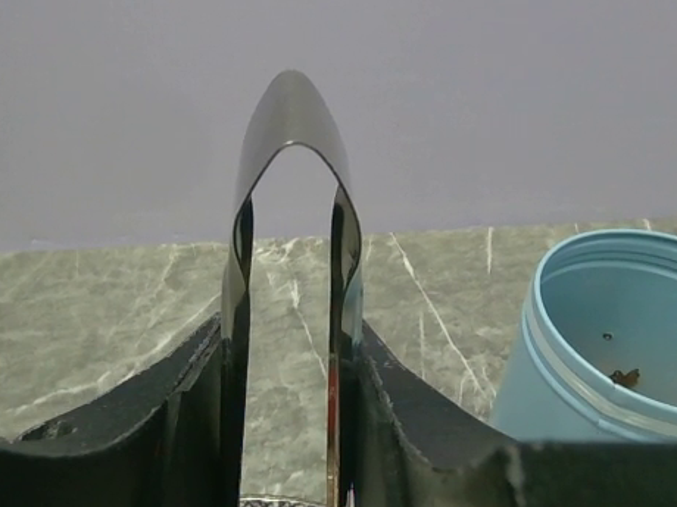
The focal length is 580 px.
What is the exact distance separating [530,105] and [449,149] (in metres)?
0.072

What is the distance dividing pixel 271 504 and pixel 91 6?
13.50 inches

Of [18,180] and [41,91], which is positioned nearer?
[41,91]

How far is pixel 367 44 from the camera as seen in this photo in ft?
1.394

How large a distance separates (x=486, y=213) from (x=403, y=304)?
136 millimetres

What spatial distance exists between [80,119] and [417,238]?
0.295 m

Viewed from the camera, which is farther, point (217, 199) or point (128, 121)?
point (217, 199)

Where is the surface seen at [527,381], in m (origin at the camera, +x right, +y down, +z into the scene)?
(0.079, 0.053, 0.242)

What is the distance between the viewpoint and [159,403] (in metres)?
0.085

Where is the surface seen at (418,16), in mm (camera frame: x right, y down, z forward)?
(57, -170, 417)

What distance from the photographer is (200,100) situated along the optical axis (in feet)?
1.435

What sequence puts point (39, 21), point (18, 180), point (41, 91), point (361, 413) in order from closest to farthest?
point (361, 413) < point (39, 21) < point (41, 91) < point (18, 180)

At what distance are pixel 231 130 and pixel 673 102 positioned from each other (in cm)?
36.0

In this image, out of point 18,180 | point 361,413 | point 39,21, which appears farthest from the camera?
point 18,180

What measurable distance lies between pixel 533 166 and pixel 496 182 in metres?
0.033

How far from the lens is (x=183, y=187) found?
1.572 feet

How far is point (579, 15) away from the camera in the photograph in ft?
1.401

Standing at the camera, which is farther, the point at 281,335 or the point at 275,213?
the point at 275,213

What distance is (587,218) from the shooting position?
54.3 cm

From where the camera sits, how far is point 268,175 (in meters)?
0.481

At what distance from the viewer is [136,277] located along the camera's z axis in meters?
0.468

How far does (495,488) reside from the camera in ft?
0.109

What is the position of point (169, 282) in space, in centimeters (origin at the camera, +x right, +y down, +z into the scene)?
(-13.7, 2.4, 46.4)
